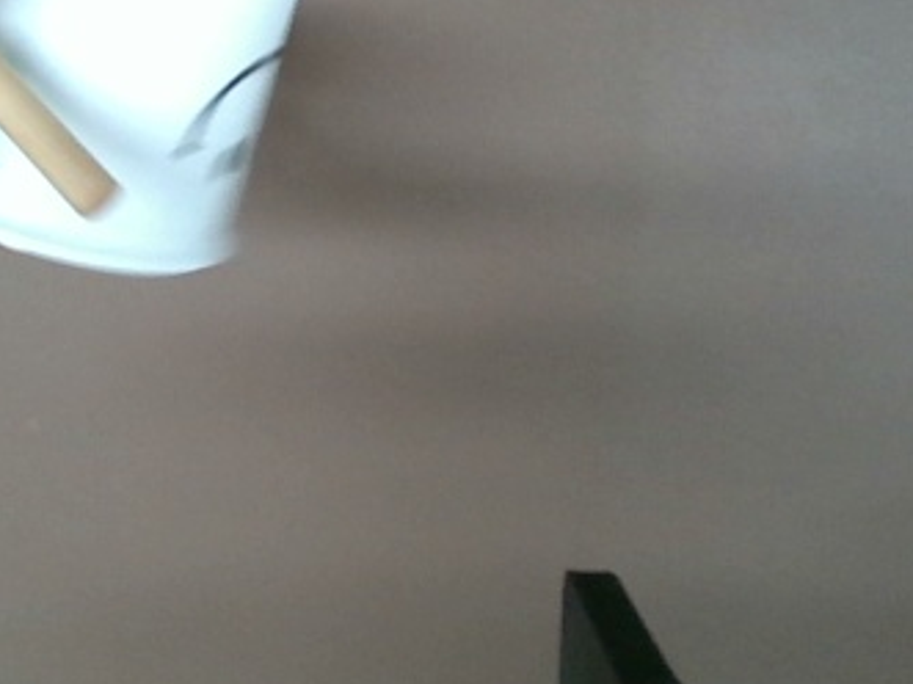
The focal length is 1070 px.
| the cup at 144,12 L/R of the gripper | left |
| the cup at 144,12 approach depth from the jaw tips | 9.3 cm |
